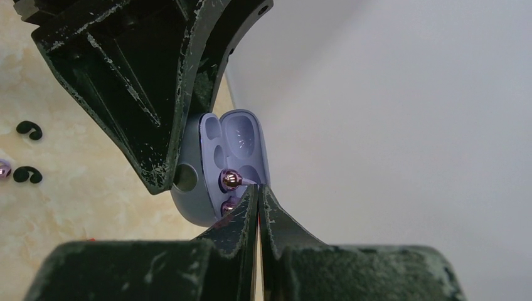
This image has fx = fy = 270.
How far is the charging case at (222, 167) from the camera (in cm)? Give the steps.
Physical size ≈ 5.1 cm
Endpoints: (175, 174), (267, 161)
Size in pixels = sqrt((267 - 175)^2 + (174 - 161)^2) = 93 px
Distance = focal length * physical size / size in pixels = 270 * 5.1 / 93 = 14.8 cm
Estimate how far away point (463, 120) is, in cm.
48.5
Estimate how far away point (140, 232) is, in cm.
42.2
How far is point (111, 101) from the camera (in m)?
0.13
